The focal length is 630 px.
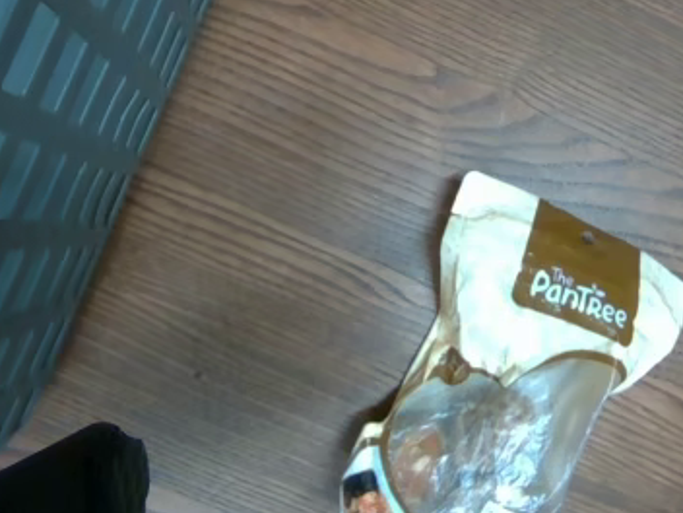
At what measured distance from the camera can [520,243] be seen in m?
0.325

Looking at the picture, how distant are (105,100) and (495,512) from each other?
0.268 meters

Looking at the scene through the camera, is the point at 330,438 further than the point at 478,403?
Yes

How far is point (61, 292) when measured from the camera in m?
0.322

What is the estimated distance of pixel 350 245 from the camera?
370 mm

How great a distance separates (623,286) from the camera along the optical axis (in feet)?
1.056

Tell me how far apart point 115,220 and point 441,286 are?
179 mm

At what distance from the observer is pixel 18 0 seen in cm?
18.0

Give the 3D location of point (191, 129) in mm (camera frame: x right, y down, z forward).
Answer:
(-83, -72, 372)

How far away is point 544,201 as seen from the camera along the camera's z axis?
343mm

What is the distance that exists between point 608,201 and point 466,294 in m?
0.114

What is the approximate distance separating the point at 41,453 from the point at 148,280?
11.55 inches

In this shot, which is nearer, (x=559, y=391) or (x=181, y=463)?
(x=559, y=391)

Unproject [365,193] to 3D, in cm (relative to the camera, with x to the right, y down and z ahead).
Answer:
(1.5, -3.7, 37.0)

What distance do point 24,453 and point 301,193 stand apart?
8.10 inches

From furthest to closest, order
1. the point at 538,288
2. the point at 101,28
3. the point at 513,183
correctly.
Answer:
1. the point at 513,183
2. the point at 538,288
3. the point at 101,28

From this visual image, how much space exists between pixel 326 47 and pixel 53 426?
0.260m

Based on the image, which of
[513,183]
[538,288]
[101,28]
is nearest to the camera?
[101,28]

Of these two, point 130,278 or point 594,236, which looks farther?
point 130,278

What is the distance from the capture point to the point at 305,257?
1.215ft

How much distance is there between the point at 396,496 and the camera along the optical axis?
1.089ft

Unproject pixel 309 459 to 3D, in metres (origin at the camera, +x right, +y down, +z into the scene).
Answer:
(-0.017, 0.116, 0.370)

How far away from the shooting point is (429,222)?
1.209 feet
